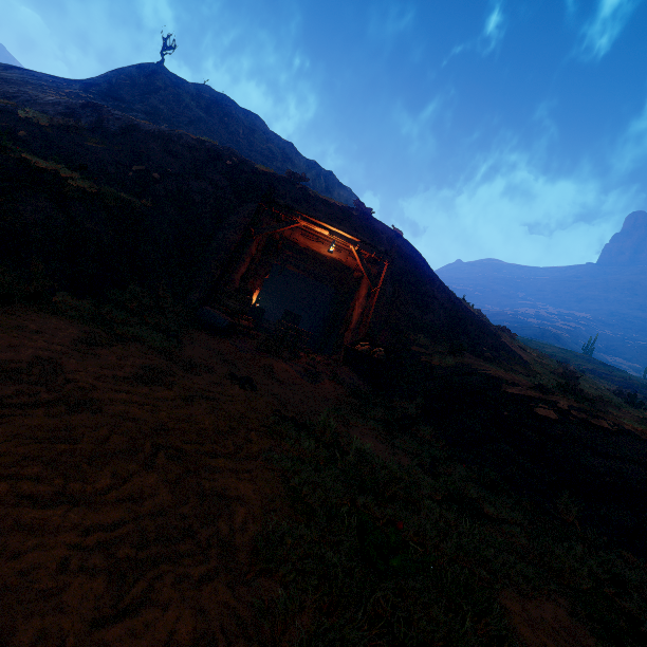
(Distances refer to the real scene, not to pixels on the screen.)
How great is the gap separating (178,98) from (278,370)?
39.1m

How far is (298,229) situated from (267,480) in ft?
38.6

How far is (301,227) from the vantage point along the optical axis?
13.4m

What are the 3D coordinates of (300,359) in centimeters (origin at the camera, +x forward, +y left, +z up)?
(1091, 74, -118)

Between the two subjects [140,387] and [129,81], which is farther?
[129,81]

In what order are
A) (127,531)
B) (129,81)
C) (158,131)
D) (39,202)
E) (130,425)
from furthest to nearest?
(129,81)
(158,131)
(39,202)
(130,425)
(127,531)

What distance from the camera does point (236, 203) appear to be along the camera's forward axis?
47.5 feet

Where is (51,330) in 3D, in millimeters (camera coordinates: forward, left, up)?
(4831, 3880, -100)

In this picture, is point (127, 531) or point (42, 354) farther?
point (42, 354)

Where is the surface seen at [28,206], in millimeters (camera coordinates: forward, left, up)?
(7195, 6256, 2469)

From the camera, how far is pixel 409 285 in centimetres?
1517

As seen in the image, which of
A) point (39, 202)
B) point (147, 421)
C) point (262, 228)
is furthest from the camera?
point (262, 228)

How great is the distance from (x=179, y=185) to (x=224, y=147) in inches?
217

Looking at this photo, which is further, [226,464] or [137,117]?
[137,117]

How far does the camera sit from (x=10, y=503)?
1.82 meters

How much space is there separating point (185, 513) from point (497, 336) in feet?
52.4

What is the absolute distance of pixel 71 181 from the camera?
8.62 metres

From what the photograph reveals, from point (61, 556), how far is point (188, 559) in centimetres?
63

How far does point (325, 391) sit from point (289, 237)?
7.28m

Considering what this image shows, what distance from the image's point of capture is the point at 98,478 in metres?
2.29

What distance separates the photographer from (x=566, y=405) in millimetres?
7776

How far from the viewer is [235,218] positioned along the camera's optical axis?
1344 cm

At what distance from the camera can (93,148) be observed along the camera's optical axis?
524 inches
